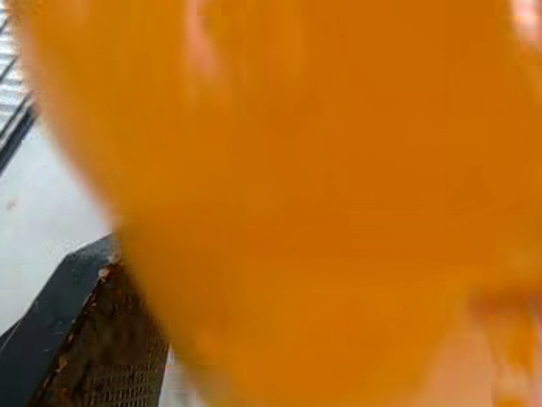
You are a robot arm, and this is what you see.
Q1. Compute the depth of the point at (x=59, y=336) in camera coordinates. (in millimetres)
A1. 67

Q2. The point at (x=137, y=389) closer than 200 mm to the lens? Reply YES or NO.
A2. YES.

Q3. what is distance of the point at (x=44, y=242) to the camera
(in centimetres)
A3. 17.8

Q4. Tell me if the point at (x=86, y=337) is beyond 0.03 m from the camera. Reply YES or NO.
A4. YES.

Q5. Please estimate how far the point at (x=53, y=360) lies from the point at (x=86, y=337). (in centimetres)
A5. 0.5

